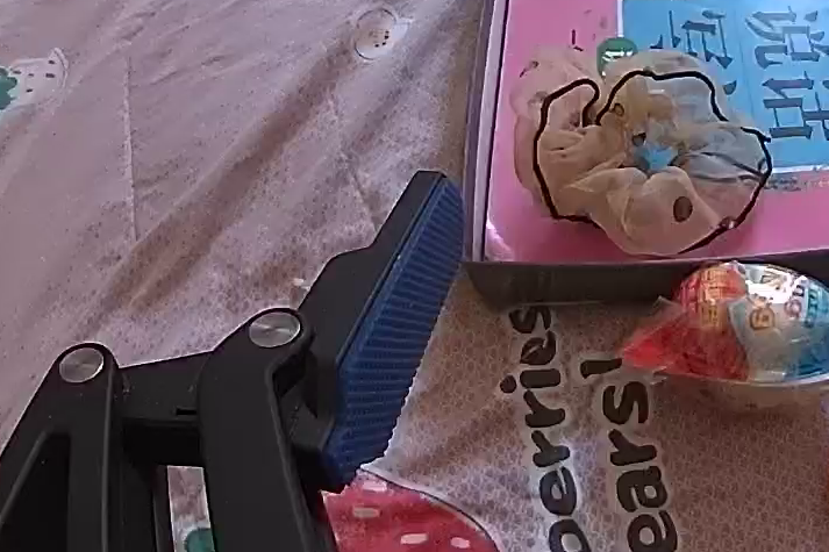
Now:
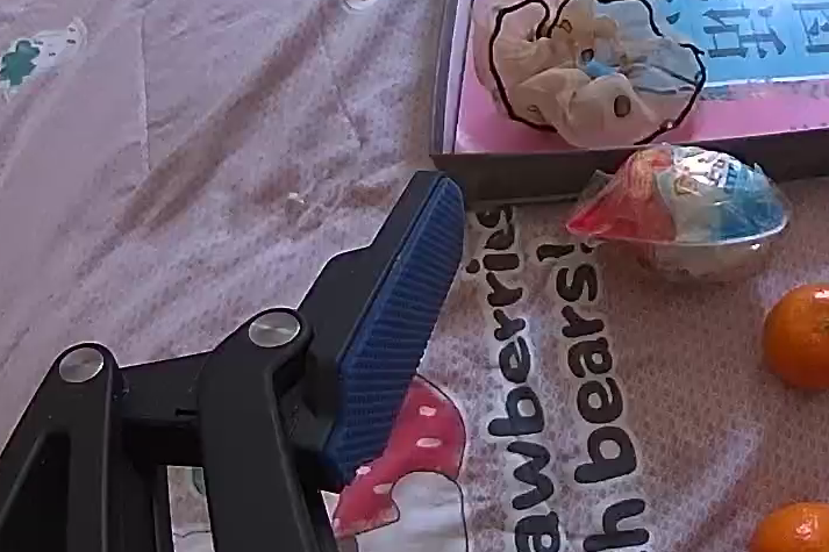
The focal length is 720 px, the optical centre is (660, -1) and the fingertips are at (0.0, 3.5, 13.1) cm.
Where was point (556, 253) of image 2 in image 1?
[602, 369]
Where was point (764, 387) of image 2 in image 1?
[828, 520]
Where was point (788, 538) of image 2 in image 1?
out of view
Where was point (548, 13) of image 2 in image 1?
[597, 95]
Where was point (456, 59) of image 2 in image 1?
[485, 130]
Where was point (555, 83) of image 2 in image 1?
[606, 184]
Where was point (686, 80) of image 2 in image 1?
[748, 169]
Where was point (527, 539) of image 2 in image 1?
out of view
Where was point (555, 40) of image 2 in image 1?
[605, 127]
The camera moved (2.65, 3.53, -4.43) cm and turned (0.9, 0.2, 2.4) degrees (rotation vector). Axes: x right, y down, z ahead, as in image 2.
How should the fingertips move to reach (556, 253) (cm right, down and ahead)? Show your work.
Match in image 1: (602, 369)
Lens distortion: too large to triangulate
Estimated depth: about 27.9 cm
Right of the camera: about -4.2 cm
Down from the camera: about 10.4 cm
From the fingertips = (right, down, depth) - fingertips = (-4.2, 10.4, 27.9) - (0.0, 3.5, 13.1) = (-4.2, 6.9, 14.8) cm
If I closed now, would that point be between the fingertips? no
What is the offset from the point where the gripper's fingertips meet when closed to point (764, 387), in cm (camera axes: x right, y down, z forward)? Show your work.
Match in image 1: (828, 520)
Lens distortion: too large to triangulate
Estimated depth: about 23.5 cm
Right of the camera: about 3.8 cm
Down from the camera: about 14.3 cm
From the fingertips = (right, down, depth) - fingertips = (3.8, 14.3, 23.5) - (0.0, 3.5, 13.1) = (3.8, 10.8, 10.4) cm
If I closed now, would that point be between the fingertips? no
